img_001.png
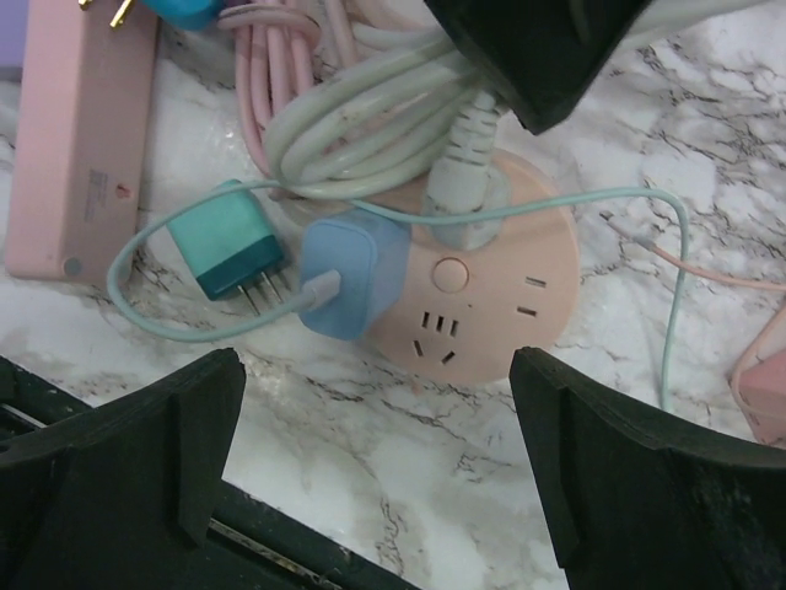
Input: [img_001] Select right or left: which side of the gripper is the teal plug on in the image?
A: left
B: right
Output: A
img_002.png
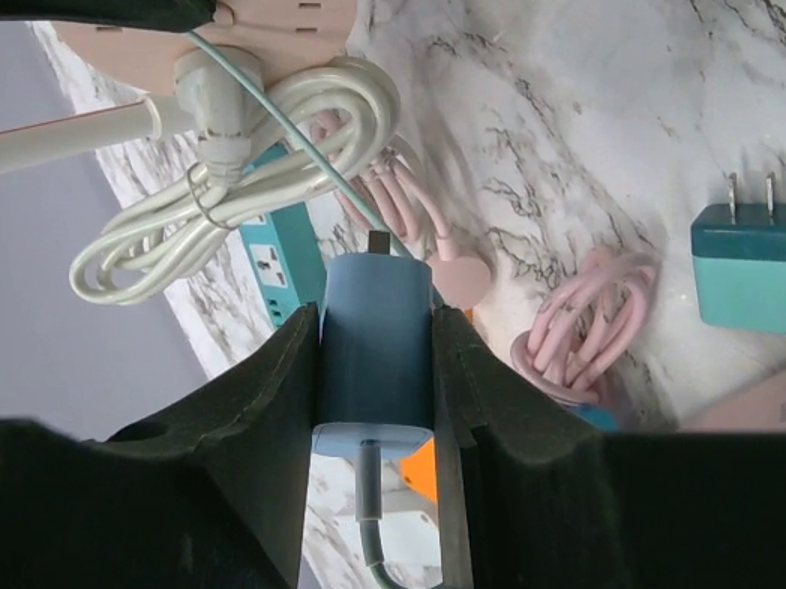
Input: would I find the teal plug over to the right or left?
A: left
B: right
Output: B
